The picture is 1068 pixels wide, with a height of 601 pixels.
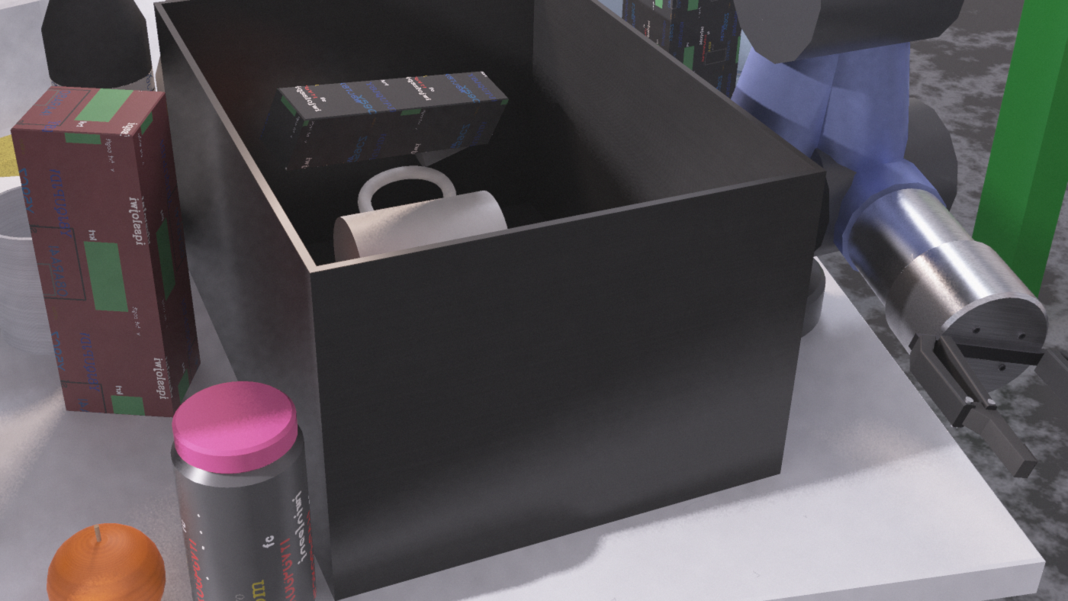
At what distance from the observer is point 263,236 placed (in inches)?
29.94

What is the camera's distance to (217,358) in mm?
986

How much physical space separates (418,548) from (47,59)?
0.494 metres

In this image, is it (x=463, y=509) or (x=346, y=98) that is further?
(x=346, y=98)

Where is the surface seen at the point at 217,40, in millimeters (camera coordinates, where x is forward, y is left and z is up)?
(1002, 232, 191)

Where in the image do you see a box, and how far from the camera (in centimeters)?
(110, 248), 85.6 centimeters

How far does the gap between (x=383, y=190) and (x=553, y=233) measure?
43.3 centimetres

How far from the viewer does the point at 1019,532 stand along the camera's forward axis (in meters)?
0.847

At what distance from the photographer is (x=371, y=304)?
0.691 metres

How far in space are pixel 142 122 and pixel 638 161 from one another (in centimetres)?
34.6

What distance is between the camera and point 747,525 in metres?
0.847

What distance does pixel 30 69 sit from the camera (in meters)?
2.048

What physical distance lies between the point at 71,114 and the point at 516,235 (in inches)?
12.29

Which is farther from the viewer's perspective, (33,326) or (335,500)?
(33,326)

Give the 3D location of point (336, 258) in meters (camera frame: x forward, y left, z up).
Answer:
(1.041, 0.150, 0.032)

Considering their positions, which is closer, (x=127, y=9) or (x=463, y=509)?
(x=463, y=509)

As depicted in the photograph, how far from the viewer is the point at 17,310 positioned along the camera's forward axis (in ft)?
3.172

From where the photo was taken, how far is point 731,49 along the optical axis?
115.4 centimetres
